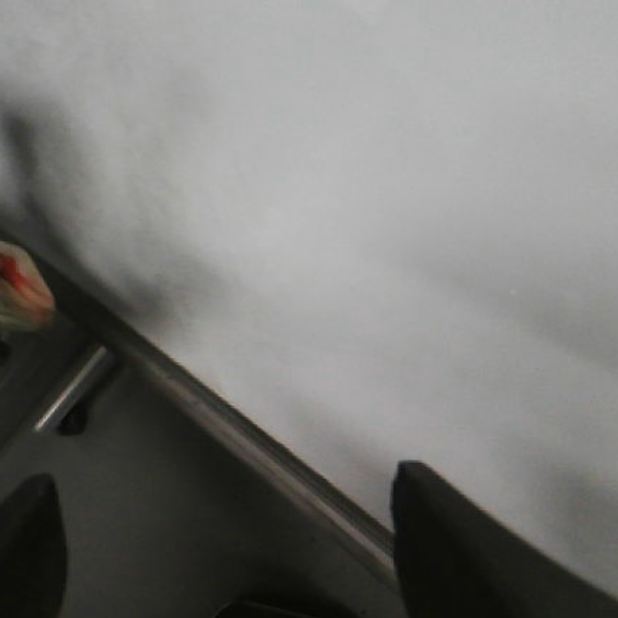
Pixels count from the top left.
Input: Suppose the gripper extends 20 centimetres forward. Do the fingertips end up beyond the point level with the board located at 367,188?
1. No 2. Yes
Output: 2
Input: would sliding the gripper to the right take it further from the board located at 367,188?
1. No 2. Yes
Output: 1
